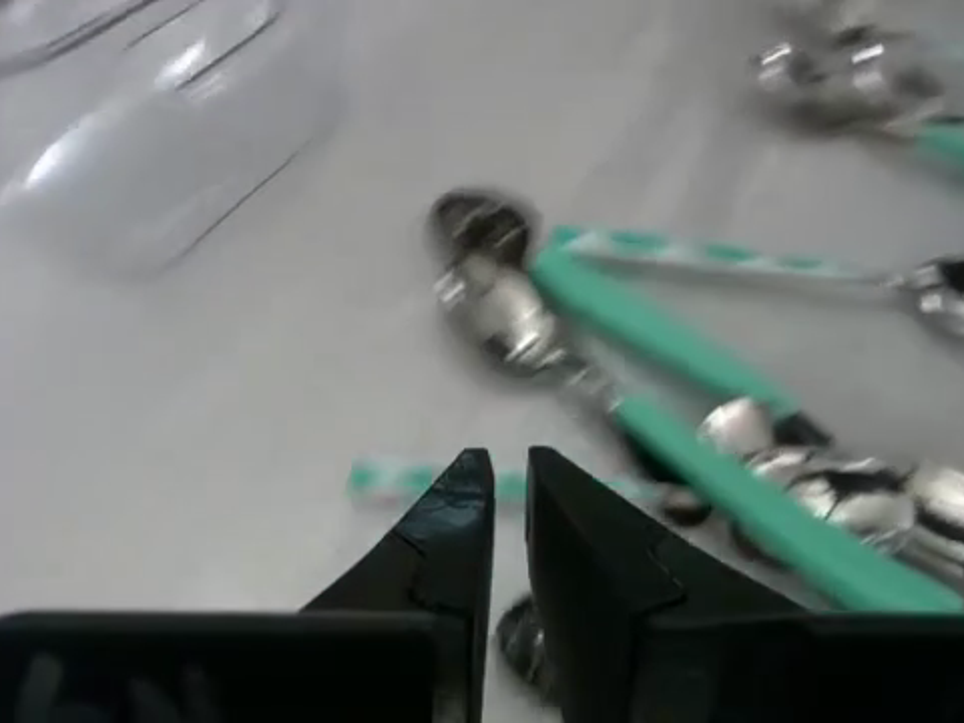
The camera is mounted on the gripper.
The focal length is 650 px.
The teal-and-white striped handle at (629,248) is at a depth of 26.5 cm.
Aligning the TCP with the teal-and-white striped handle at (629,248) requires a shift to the right.
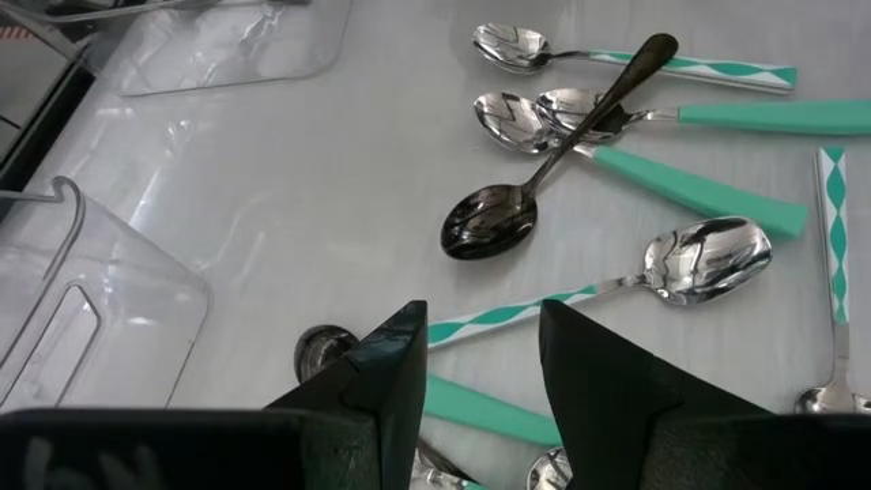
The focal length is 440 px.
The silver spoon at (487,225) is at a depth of 24.5 cm.
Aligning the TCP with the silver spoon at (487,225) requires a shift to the right.
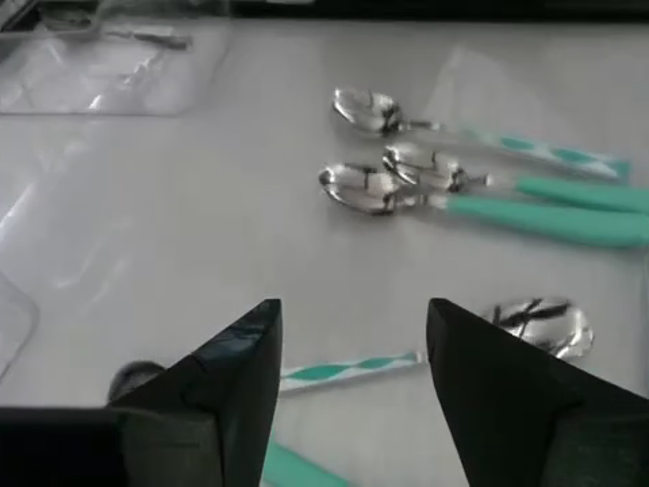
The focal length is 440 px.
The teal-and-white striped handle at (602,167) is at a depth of 26.7 cm.
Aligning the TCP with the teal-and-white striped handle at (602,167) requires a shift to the right.
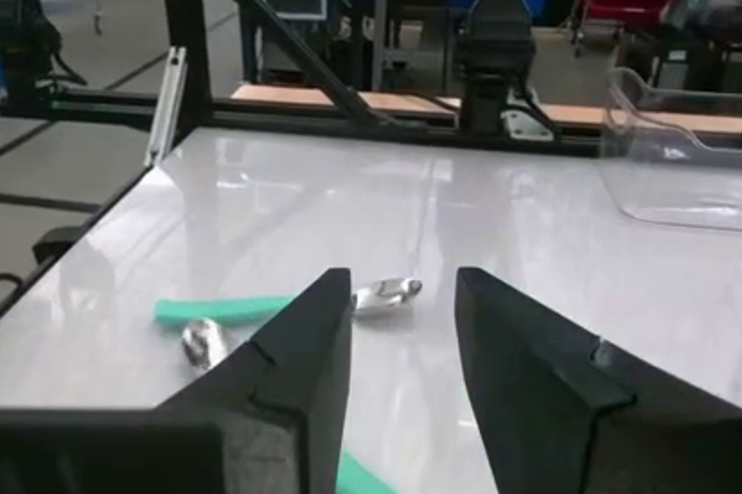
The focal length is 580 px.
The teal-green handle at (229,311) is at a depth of 41.5 cm.
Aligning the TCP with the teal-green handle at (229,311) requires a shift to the left.
